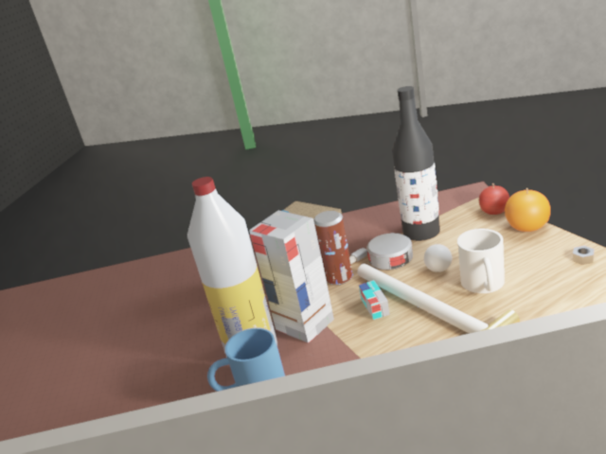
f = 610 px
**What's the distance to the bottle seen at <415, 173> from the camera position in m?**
roughly 1.146 m

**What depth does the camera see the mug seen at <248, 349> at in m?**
roughly 0.937 m

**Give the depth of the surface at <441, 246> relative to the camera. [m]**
roughly 1.095 m

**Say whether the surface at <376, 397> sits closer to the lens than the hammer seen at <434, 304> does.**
yes

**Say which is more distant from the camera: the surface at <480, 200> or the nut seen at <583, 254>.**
the surface at <480, 200>

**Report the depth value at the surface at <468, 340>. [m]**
roughly 0.521 m

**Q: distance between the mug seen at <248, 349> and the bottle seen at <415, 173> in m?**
roughly 0.461 m

